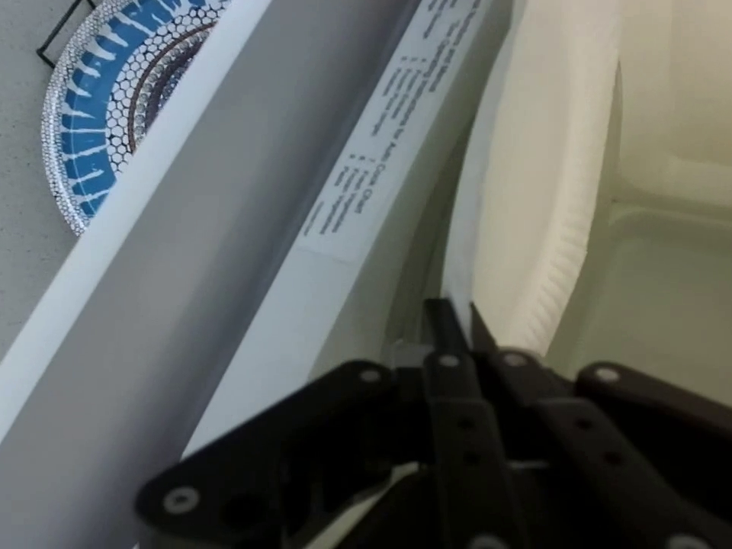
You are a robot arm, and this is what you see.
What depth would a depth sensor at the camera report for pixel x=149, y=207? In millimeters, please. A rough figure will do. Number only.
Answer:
159
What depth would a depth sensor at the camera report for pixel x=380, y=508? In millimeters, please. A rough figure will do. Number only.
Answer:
88
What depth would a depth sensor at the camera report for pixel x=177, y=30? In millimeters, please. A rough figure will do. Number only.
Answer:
624
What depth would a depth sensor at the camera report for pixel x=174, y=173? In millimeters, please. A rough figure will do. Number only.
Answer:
163
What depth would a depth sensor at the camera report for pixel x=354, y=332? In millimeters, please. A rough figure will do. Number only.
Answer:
183
